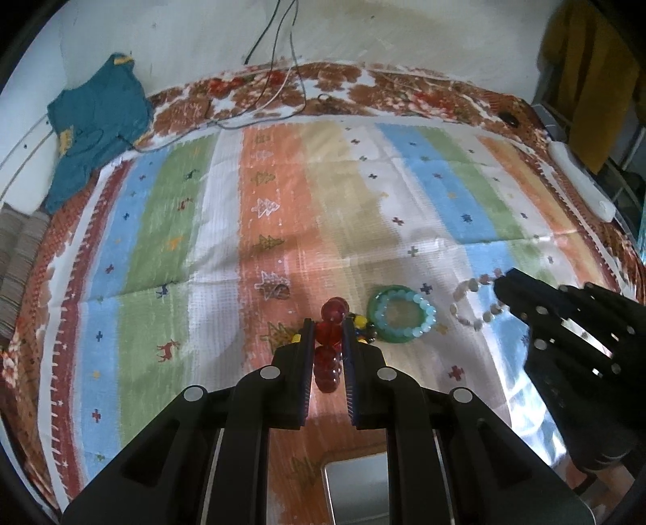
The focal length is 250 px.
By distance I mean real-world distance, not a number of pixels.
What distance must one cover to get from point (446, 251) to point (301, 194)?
0.236 m

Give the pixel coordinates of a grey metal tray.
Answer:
[355,489]

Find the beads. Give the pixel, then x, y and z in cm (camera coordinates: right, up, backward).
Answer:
(331, 333), at (0.2, -3.3, -11.8)

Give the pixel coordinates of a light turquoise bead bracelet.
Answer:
[424,319]

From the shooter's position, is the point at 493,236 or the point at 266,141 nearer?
the point at 493,236

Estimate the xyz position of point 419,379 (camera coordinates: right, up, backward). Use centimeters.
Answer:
(10.2, -12.5, -24.2)

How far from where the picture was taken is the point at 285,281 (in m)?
0.298

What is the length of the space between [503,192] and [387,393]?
0.570 metres

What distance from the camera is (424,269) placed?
315mm

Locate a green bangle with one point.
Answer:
(402, 313)

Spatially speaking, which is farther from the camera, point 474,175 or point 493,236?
point 474,175

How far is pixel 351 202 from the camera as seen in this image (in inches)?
14.71

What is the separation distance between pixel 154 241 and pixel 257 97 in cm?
51.0

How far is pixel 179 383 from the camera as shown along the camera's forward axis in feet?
0.704

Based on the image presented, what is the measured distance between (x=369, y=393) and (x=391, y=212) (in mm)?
332

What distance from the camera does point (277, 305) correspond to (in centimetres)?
28.0

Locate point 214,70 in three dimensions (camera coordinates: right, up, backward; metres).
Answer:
(-0.396, 0.688, -0.598)

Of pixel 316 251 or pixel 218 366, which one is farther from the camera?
pixel 316 251

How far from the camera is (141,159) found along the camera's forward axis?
432mm

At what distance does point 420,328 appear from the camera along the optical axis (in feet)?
0.853

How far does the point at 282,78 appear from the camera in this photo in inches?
24.24

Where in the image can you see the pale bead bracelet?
[470,303]
